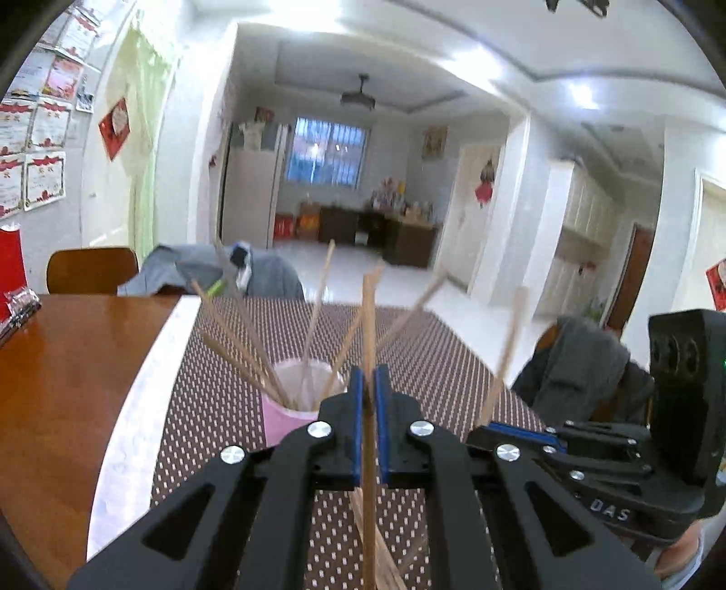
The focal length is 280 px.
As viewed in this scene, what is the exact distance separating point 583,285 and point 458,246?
2112mm

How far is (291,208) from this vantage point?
14.713ft

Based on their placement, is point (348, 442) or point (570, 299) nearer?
point (348, 442)

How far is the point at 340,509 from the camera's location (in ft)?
0.74

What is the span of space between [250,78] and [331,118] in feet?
5.47

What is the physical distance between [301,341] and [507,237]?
9.965ft

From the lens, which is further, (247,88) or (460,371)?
(247,88)

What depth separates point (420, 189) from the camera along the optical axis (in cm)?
446.8

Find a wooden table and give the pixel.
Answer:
(59, 386)

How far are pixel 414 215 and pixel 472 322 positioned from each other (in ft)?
6.78

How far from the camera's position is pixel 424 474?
0.06 metres

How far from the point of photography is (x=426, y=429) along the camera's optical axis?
0.07 m

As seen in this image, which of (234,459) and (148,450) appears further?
(148,450)

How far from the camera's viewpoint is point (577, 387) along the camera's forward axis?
0.57 m

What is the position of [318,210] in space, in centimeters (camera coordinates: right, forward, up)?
(-79.9, 454.6, 159.6)

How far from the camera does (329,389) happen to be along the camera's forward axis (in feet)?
0.85

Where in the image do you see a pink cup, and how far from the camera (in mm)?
(284,420), 213 mm

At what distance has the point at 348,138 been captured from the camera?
4255 mm

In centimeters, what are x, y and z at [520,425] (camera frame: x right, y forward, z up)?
(25.7, 38.0, -20.3)
